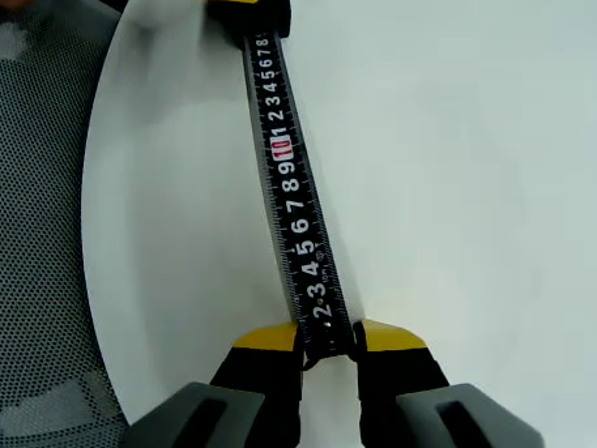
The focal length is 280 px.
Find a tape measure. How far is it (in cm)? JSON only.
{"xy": [299, 230], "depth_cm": 12.1}
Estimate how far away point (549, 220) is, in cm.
13.5
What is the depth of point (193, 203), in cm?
14.4
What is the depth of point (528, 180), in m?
0.14
